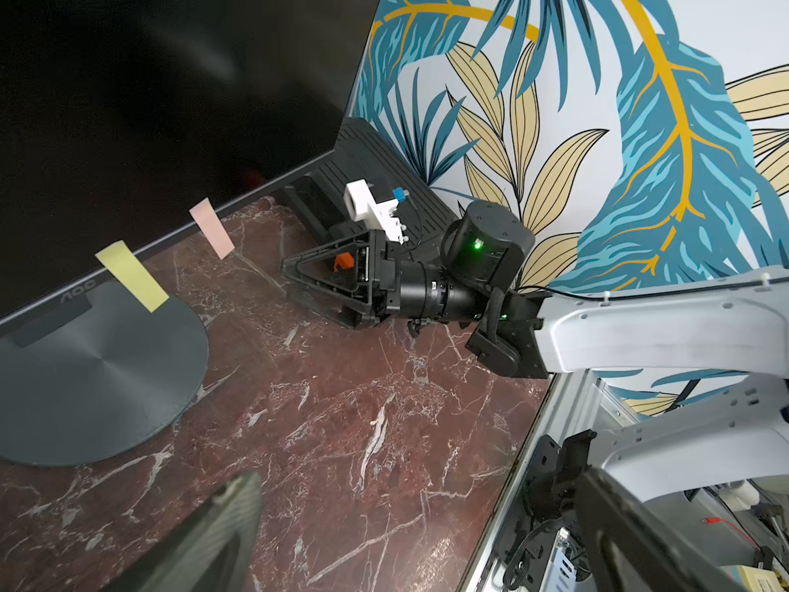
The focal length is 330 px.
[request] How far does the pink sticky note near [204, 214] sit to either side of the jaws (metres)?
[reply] In the left-right direction, the pink sticky note near [204, 214] is displaced from the claw by 0.201 metres left.
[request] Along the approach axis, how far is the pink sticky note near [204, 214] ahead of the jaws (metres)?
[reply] The forward distance from the fingertips along the approach axis to the pink sticky note near [204, 214] is 0.246 metres.
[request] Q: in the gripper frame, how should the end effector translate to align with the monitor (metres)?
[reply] Centering the claw on the monitor means moving it 0.172 metres left and 0.091 metres up.
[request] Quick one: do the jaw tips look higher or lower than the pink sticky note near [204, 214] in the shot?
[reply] In the shot, the jaw tips appear lower than the pink sticky note near [204, 214].
